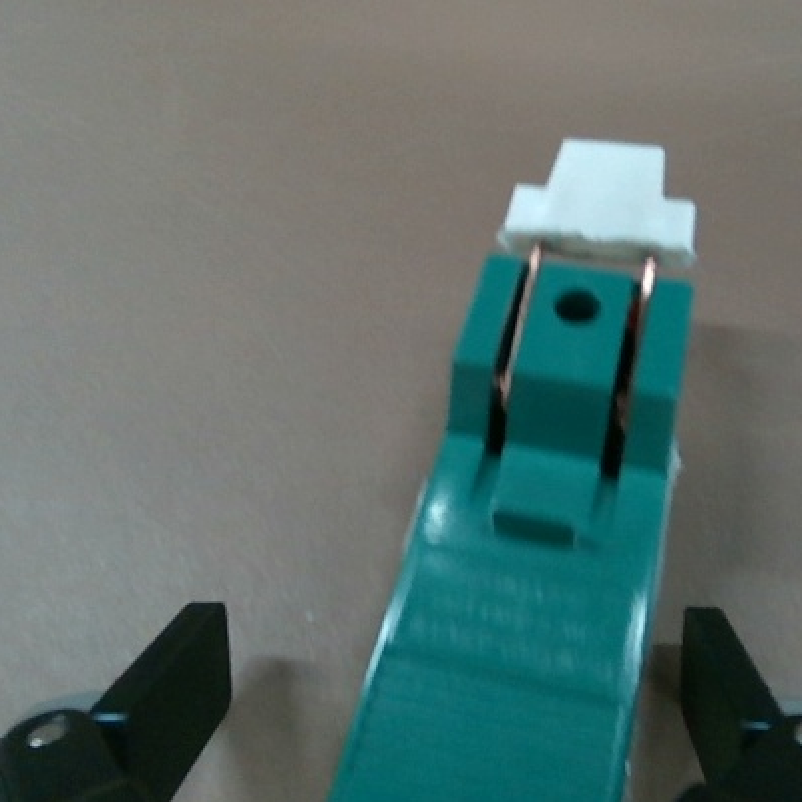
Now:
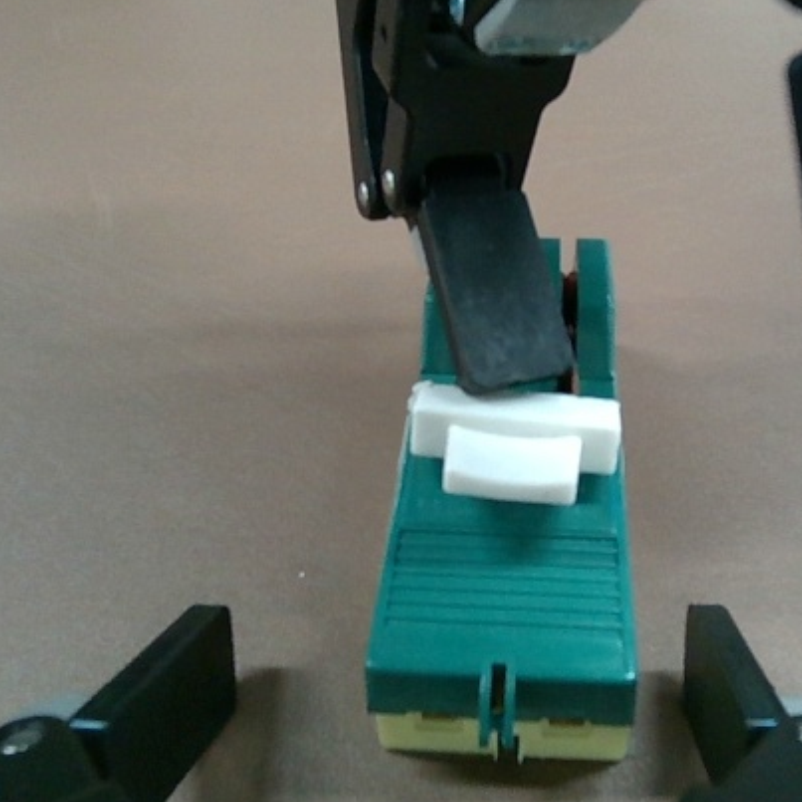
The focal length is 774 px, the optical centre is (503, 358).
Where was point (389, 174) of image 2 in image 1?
moved
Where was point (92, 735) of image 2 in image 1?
on the gripper
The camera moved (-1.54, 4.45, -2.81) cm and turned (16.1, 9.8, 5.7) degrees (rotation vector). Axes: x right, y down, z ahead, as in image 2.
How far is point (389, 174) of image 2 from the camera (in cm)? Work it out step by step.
In image 1: it moved, so can't triangulate
Estimated depth: about 15.4 cm
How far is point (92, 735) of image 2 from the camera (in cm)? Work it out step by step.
In image 1: it moves with the camera, so can't triangulate
Estimated depth: about 11.1 cm
